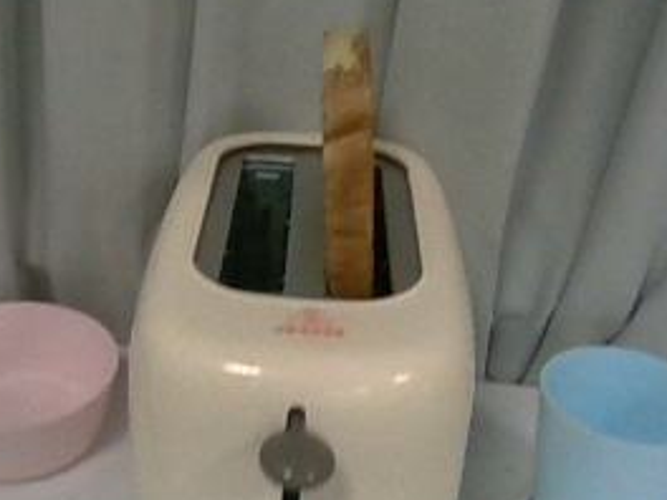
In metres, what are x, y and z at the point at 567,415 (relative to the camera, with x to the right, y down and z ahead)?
(0.099, 0.072, 0.459)

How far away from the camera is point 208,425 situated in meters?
0.346

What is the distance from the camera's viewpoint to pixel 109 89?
494mm

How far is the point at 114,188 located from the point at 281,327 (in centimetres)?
20.9

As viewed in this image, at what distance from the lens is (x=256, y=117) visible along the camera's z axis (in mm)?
506

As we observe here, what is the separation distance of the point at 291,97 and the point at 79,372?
0.650 feet

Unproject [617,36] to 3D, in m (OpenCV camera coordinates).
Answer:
(0.130, -0.100, 0.499)

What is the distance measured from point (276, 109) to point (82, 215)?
0.409 ft

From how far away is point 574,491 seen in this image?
0.472 meters

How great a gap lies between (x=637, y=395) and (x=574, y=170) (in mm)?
114

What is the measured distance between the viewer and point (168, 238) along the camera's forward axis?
16.06 inches

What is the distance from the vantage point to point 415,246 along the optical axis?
0.413 meters

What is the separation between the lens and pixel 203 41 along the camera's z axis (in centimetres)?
47.7

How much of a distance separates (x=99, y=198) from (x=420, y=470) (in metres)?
0.255

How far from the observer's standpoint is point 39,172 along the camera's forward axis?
534 millimetres

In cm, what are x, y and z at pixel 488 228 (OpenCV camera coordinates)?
(7.5, -1.1, 52.1)

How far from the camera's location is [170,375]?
34.7 centimetres

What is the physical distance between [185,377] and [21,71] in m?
0.238
